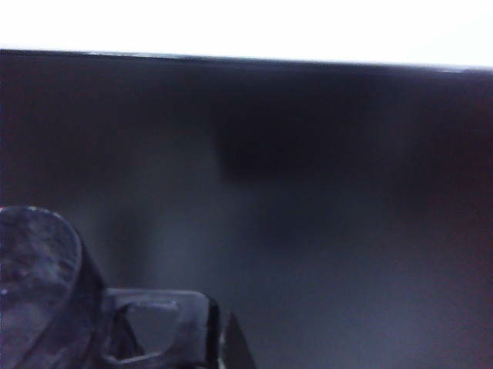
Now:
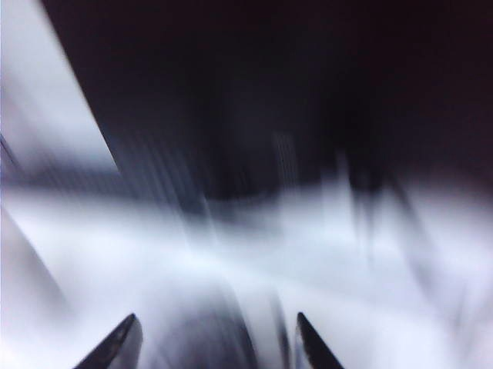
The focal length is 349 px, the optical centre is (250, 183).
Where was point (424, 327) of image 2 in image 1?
out of view
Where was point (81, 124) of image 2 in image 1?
out of view
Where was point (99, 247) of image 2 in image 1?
out of view
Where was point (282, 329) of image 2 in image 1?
out of view
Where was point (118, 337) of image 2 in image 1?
on the gripper
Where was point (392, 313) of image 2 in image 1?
out of view
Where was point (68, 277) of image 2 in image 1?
out of view
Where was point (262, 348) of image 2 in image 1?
out of view
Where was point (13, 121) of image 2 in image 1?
out of view
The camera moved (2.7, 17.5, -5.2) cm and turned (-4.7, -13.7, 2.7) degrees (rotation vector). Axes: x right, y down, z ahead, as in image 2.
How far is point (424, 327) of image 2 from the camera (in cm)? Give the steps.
In image 1: out of view, so can't triangulate
Depth by eye ≈ 34.5 cm
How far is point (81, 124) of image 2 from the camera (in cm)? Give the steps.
In image 1: out of view, so can't triangulate
Depth by eye ≈ 64.8 cm
